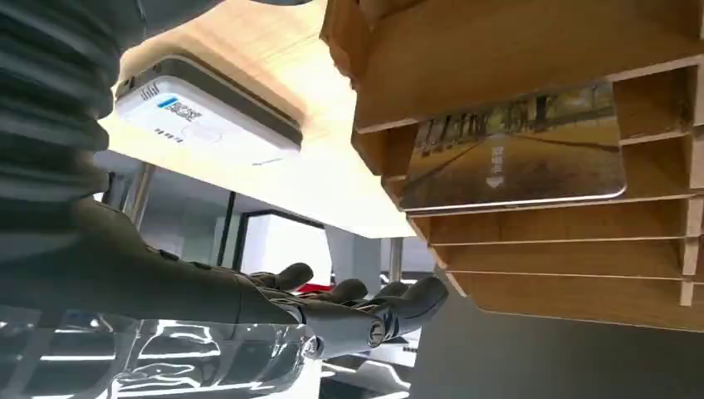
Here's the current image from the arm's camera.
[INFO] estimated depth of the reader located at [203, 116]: 0.240 m.
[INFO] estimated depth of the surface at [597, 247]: 0.152 m.
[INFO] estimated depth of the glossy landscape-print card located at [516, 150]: 0.090 m.
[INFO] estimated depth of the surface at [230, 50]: 0.212 m.
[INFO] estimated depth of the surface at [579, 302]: 0.169 m.
